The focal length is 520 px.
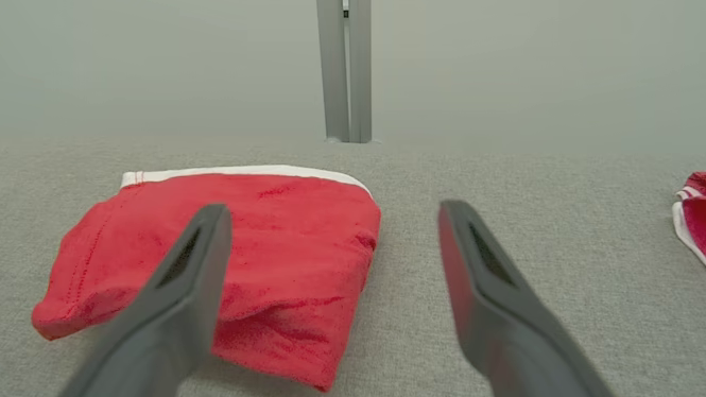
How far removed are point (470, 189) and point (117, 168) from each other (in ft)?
1.026

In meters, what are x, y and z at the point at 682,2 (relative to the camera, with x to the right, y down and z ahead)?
(0.406, -0.242, 0.660)

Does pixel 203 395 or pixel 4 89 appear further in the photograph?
pixel 4 89

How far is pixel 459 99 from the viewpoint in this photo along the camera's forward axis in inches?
30.51

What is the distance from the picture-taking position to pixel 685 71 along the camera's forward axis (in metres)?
0.699

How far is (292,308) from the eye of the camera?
0.764 ft

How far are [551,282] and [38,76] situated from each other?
0.933 m

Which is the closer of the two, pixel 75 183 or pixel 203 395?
pixel 203 395

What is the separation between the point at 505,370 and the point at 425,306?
8.81 inches

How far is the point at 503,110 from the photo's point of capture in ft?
2.530

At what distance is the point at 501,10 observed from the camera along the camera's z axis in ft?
2.301

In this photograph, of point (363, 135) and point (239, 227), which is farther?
point (363, 135)

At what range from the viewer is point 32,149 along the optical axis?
520 mm

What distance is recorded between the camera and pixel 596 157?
46.2 cm

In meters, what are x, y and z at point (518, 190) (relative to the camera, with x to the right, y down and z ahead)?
(0.126, -0.006, 0.413)

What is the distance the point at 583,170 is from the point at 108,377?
0.437 m

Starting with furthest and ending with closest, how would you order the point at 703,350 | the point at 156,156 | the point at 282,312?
the point at 156,156 → the point at 703,350 → the point at 282,312

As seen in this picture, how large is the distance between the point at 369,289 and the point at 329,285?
63 mm

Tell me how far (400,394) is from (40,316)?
17.3cm

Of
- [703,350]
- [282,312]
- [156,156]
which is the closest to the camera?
[282,312]

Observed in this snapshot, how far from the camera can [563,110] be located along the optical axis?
0.755m

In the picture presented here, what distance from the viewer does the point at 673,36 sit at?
681 millimetres

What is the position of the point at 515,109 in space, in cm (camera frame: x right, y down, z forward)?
(23.2, -12.7, 76.7)
